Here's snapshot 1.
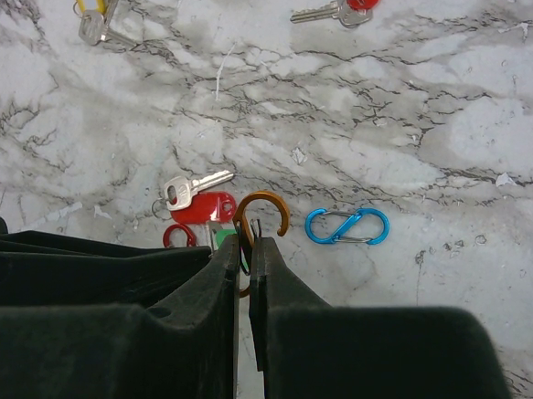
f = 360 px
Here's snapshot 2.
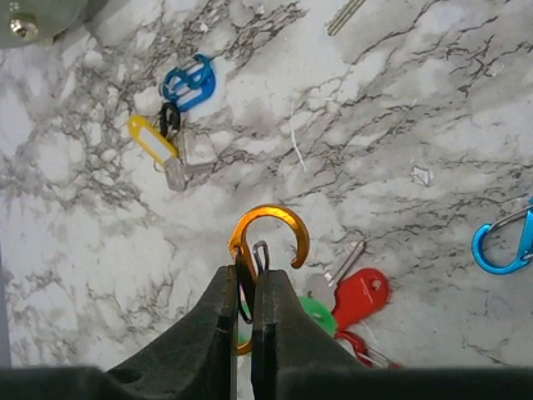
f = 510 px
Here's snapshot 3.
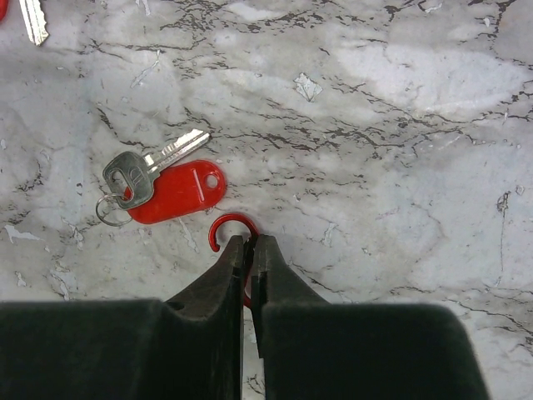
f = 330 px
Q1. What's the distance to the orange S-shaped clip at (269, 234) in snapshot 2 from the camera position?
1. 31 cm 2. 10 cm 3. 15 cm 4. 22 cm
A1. 1

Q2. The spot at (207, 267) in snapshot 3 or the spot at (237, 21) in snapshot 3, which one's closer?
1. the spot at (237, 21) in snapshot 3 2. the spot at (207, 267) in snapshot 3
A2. 1

